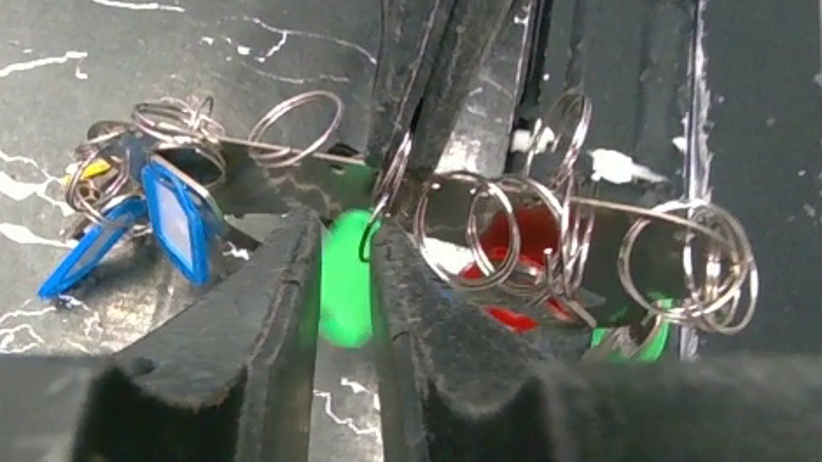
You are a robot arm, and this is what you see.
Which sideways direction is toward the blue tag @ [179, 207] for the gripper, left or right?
left
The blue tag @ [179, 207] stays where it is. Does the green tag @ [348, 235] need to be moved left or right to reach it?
left
